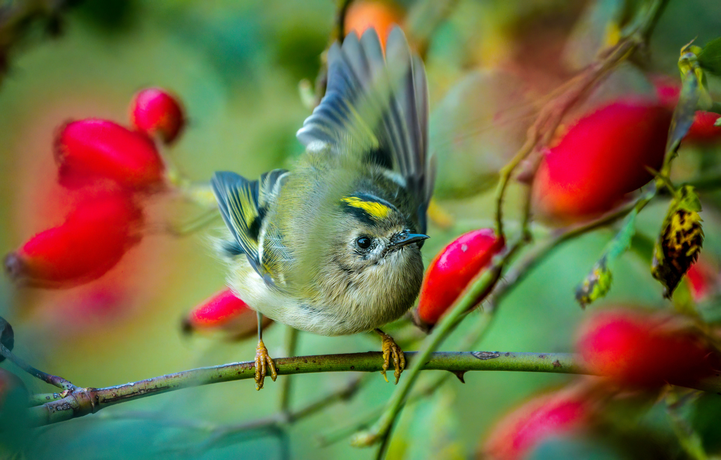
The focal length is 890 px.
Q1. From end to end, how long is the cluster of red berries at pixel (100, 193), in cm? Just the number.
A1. 4.8

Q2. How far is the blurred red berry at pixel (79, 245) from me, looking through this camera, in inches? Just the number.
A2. 6.9

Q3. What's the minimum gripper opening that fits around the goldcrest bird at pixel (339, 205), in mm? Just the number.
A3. 50

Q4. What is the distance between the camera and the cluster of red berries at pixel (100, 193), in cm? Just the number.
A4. 18.5

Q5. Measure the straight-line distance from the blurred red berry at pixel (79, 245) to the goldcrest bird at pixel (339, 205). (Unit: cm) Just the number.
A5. 5.8

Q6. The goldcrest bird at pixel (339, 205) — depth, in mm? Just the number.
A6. 202

